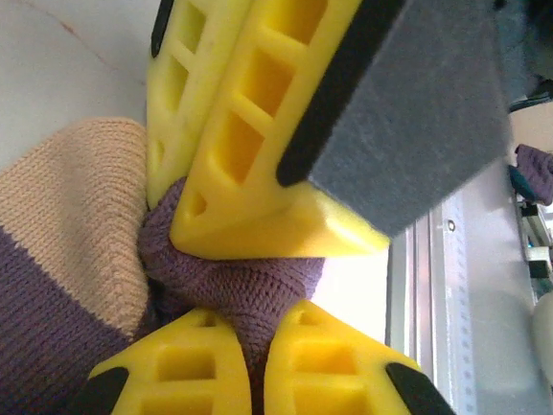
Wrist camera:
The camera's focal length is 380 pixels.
Relative to the jaws, the side-to-side position of the knitted argyle sock at column 46, row 289 is 45 millimetres left.
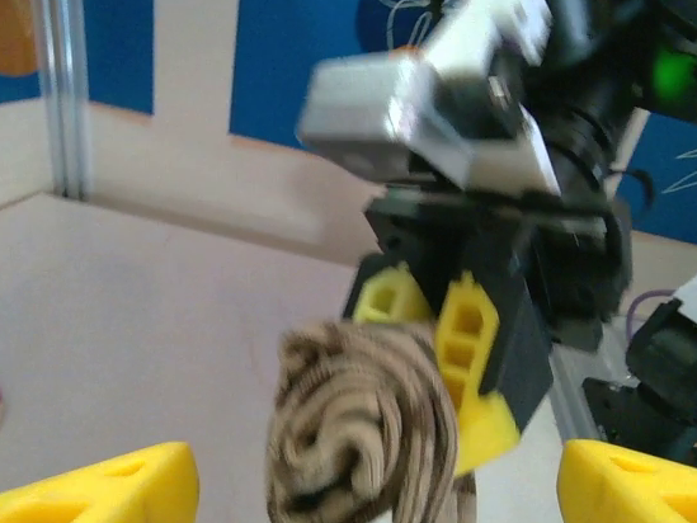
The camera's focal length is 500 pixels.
Relative to the jaws, the side-to-side position of the brown-tan argyle knit sock is 3 millimetres left.
